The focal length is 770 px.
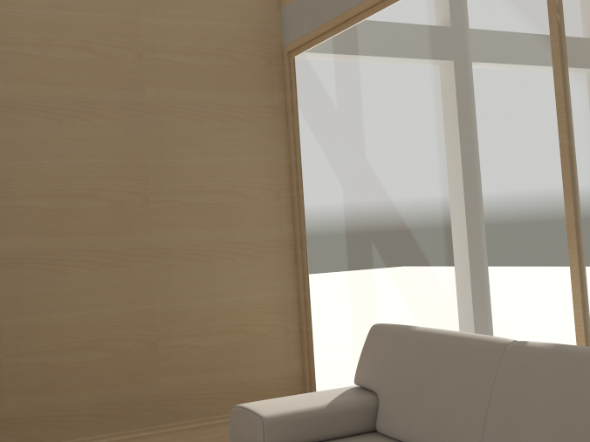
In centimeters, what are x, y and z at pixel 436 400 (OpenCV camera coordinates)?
(52, 65, 286)

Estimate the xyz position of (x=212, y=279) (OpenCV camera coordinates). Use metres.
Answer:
(-0.58, 0.41, 5.47)

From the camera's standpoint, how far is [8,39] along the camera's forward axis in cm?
492

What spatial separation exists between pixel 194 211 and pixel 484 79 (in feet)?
7.72

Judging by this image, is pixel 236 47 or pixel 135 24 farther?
pixel 236 47

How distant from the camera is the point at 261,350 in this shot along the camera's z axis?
5616 mm

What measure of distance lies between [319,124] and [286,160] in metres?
0.48

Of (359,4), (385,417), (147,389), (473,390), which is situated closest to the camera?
(473,390)

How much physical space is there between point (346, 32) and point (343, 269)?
1.58 meters

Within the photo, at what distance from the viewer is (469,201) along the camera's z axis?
160 inches

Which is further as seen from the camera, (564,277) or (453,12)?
(453,12)

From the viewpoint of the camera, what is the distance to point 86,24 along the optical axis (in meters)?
5.16

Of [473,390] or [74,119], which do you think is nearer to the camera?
[473,390]

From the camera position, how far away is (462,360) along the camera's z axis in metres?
2.82

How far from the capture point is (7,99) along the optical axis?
490 cm

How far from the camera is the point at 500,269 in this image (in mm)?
3881

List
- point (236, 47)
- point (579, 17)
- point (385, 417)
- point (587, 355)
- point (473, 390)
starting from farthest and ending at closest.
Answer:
point (236, 47) → point (579, 17) → point (385, 417) → point (473, 390) → point (587, 355)

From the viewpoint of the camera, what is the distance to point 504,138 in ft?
12.5

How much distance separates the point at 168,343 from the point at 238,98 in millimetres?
1826

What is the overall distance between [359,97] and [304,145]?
0.81m

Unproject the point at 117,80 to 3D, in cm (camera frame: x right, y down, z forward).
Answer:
(-121, -96, 523)

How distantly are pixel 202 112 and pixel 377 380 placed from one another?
288 cm

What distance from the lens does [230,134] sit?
559cm
